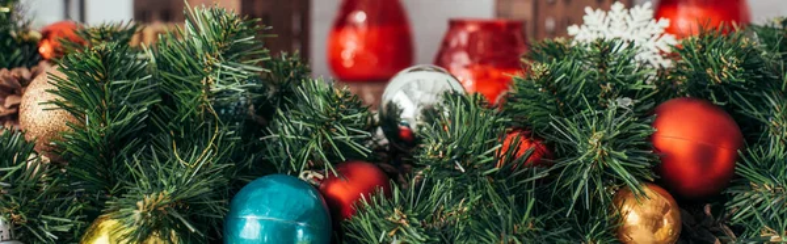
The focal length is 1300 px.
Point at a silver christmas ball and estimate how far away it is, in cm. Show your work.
Position in the image: (412, 101)
Edge pixels: (386, 137), (440, 67)
Span in pixels = √((440 - 386)² + (137 - 67)²) = 88 px
True span ≈ 6.7 cm
Distance from the camera = focal length × true span / span in pixels = 1300 × 6.7 / 88 = 99.0 cm
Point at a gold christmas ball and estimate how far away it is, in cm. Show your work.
Position in the image: (43, 114)
Edge pixels: (41, 75), (47, 156)
Span in pixels = √((47 - 41)² + (156 - 75)²) = 81 px
True span ≈ 5.6 cm
Distance from the camera = focal length × true span / span in pixels = 1300 × 5.6 / 81 = 89.9 cm
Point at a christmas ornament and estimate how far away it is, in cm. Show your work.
Position in the image: (695, 146)
Edge pixels: (684, 99), (707, 196)
Span in pixels = √((707 - 684)² + (196 - 99)²) = 100 px
True span ≈ 6.8 cm
Distance from the camera = focal length × true span / span in pixels = 1300 × 6.8 / 100 = 88.4 cm
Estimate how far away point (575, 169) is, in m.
0.843
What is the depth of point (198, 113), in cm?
87.6
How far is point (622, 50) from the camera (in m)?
0.909
